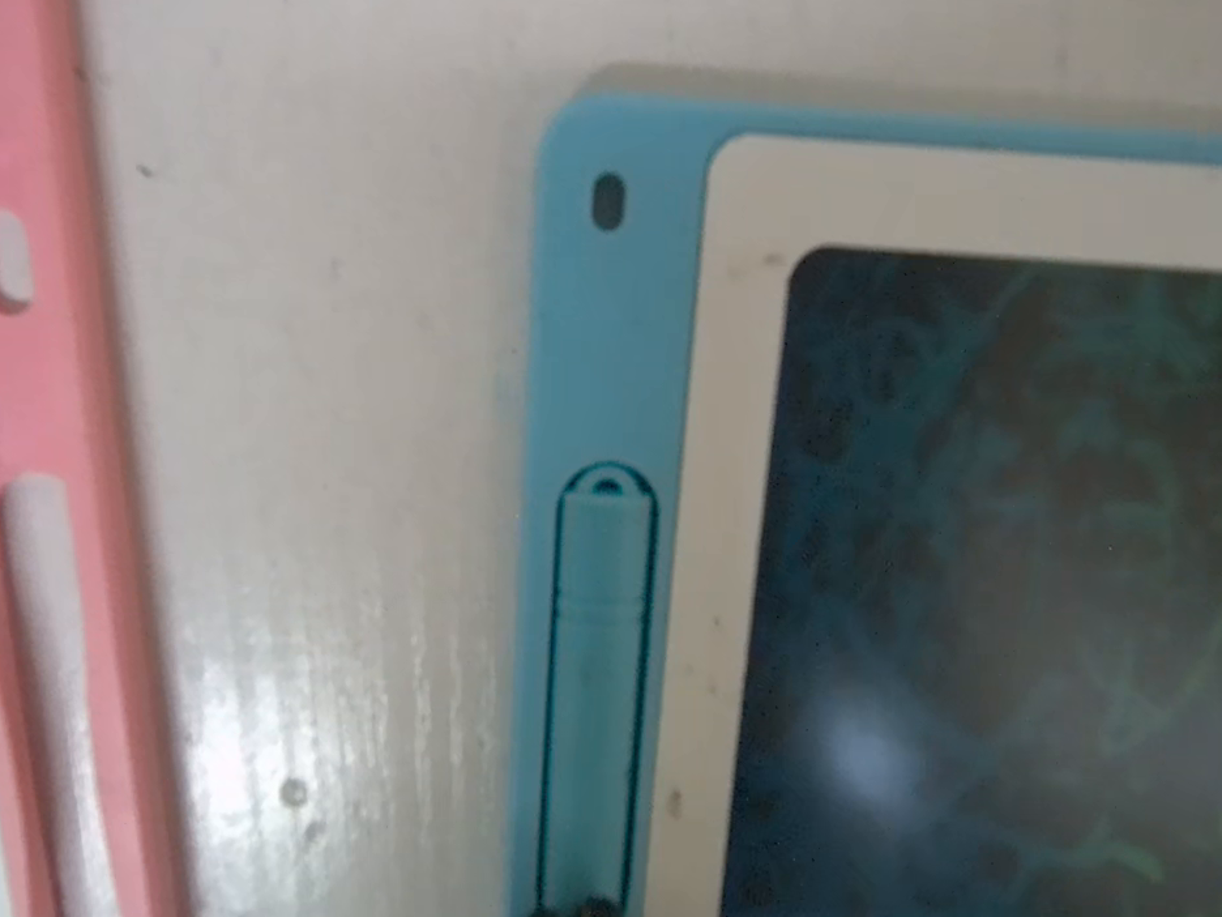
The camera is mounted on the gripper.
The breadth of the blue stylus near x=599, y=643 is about 1 centimeter.
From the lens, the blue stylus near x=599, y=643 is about 9 centimeters away.
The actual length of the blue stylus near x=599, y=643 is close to 5 centimeters.
